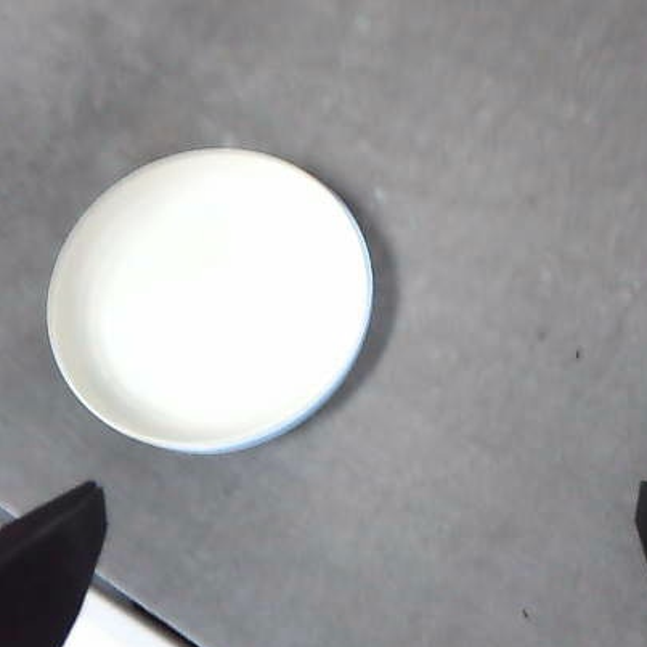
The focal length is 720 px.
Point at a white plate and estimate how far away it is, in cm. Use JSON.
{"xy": [209, 292], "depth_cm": 47.6}
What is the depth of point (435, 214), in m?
0.483
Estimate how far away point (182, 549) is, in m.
0.434
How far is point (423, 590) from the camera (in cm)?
40.3
